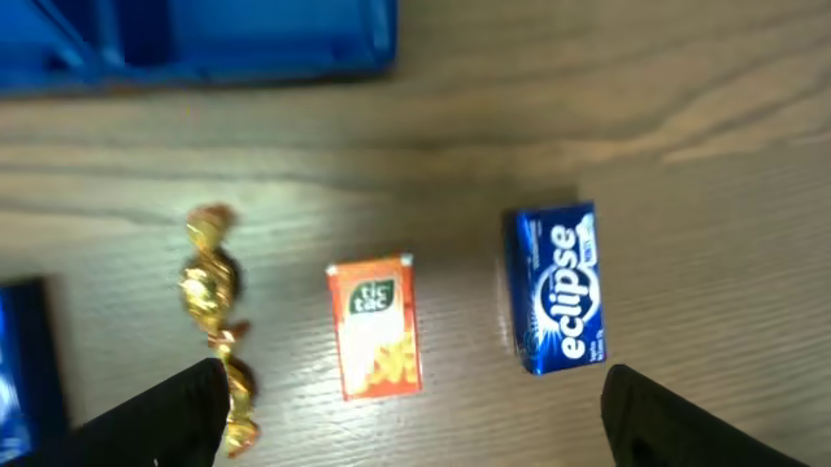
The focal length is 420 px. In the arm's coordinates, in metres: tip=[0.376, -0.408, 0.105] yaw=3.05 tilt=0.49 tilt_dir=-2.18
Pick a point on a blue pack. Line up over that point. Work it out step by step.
Blue pack: at (549, 234)
Where the gripper would land: (369, 308)
Gap right in the image ≈ 0.076 m
Gap up in the image ≈ 0.033 m
Image right, in the arm's axes = (cos(yaw), sin(yaw)) = (cos(3.05), sin(3.05)) = (-0.996, 0.091)
Image up, in the arm's axes = (-sin(yaw), cos(yaw)) = (-0.091, -0.996)
Move = gap right × image right + gap up × image up = 0.076 × (-0.996, 0.091) + 0.033 × (-0.091, -0.996) = (-0.079, -0.026) m
New position = tip + move = (0.376, -0.408) + (-0.079, -0.026) = (0.297, -0.434) m
Distance to move = √((-0.079)² + (-0.026)²) = 0.083 m
Lined up before moving (within 0.02 m)? 0.083 ≥ 0.02, so no
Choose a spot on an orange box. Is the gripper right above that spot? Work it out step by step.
Orange box: at (370, 284)
Where the gripper would land: (369, 308)
Gap right in the image ≈ 0.000 m
Gap up in the image ≈ 0.010 m
Image right, in the arm's axes = (cos(yaw), sin(yaw)) = (cos(3.05), sin(3.05)) = (-0.996, 0.091)
Image up, in the arm's axes = (-sin(yaw), cos(yaw)) = (-0.091, -0.996)
Move = gap right × image right + gap up × image up = 0.000 × (-0.996, 0.091) + 0.010 × (-0.091, -0.996) = (-0.001, -0.010) m
New position = tip + move = (0.376, -0.408) + (-0.001, -0.010) = (0.375, -0.418) m
Distance to move = √((-0.001)² + (-0.010)²) = 0.010 m
Lined up (within 0.02 m)? 0.010 < 0.02, so yes
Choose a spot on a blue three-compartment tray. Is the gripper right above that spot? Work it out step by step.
Blue three-compartment tray: at (87, 44)
Where the gripper would land: (369, 308)
Gap right in the image ≈ -0.094 m
Gap up in the image ≈ 0.094 m
Image right, in the arm's axes = (cos(yaw), sin(yaw)) = (cos(3.05), sin(3.05)) = (-0.996, 0.091)
Image up, in the arm's axes = (-sin(yaw), cos(yaw)) = (-0.091, -0.996)
Move = gap right × image right + gap up × image up = -0.094 × (-0.996, 0.091) + 0.094 × (-0.091, -0.996) = (0.085, -0.102) m
New position = tip + move = (0.376, -0.408) + (0.085, -0.102) = (0.461, -0.510) m
Distance to move = √(0.085² + (-0.102)²) = 0.133 m
Lined up (within 0.02 m)? 0.133 ≥ 0.02, so no
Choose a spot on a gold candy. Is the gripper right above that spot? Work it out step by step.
Gold candy: at (209, 274)
Where the gripper would land: (369, 308)
Gap right in the image ≈ -0.067 m
Gap up in the image ≈ 0.015 m
Image right, in the arm's axes = (cos(yaw), sin(yaw)) = (cos(3.05), sin(3.05)) = (-0.996, 0.091)
Image up, in the arm's axes = (-sin(yaw), cos(yaw)) = (-0.091, -0.996)
Move = gap right × image right + gap up × image up = -0.067 × (-0.996, 0.091) + 0.015 × (-0.091, -0.996) = (0.065, -0.021) m
New position = tip + move = (0.376, -0.408) + (0.065, -0.021) = (0.441, -0.429) m
Distance to move = √(0.065² + (-0.021)²) = 0.068 m
Lined up (within 0.02 m)? 0.068 ≥ 0.02, so no
